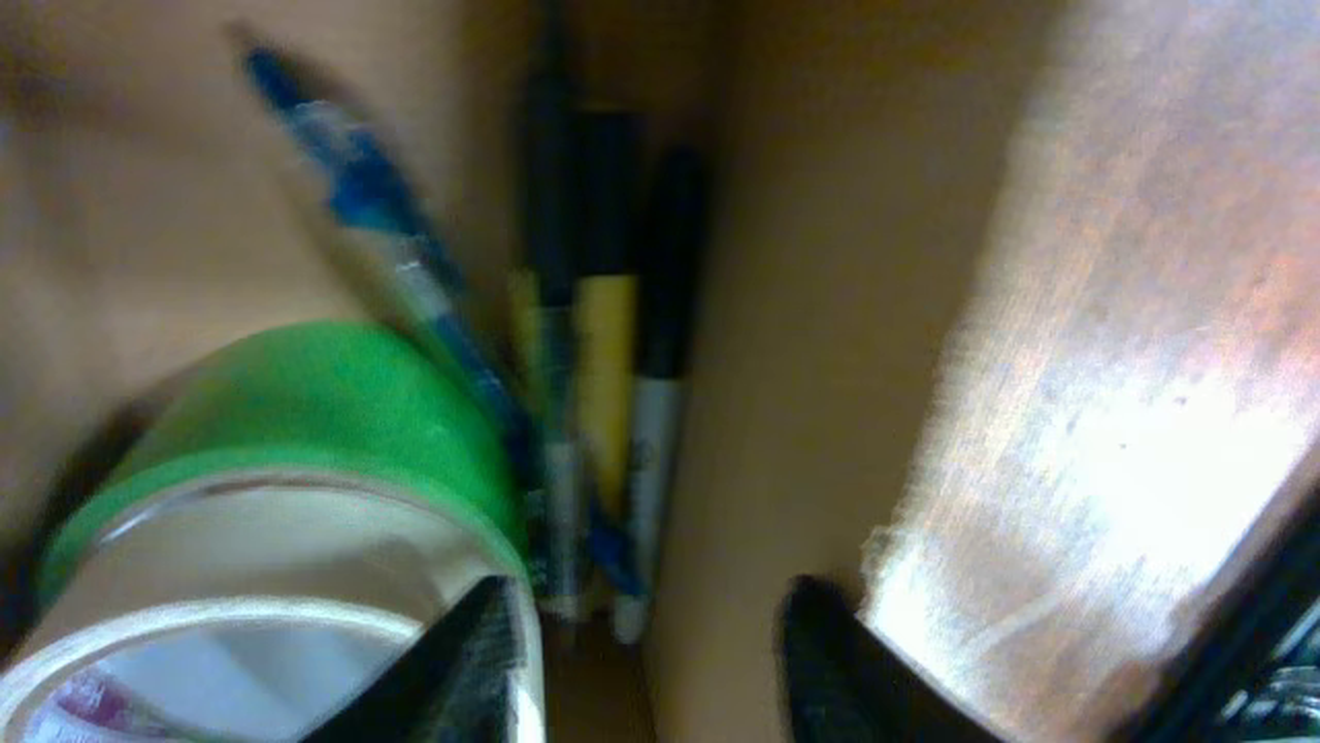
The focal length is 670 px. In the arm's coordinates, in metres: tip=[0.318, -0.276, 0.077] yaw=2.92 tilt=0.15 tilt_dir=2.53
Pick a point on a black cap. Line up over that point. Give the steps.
Black cap: pixel (675, 228)
Where the gripper would land: (615, 367)
Gap right in the picture ≈ 0.015 m
Gap up in the picture ≈ 0.031 m
Picture right, in the arm's axes = (cos(yaw), sin(yaw)) = (cos(2.92), sin(2.92)) = (-0.976, 0.220)
Picture up, in the arm's axes = (-sin(yaw), cos(yaw)) = (-0.220, -0.976)
Move = gap right · picture right + gap up · picture up = 0.015 · (-0.976, 0.220) + 0.031 · (-0.220, -0.976) = (-0.021, -0.027) m
Goal = tip + move = (0.318, -0.276) + (-0.021, -0.027) = (0.297, -0.303) m
Length of the move = √((-0.021)² + (-0.027)²) = 0.034 m
Lined up to begin with (within 0.02 m)? 0.034 ≥ 0.02, so no
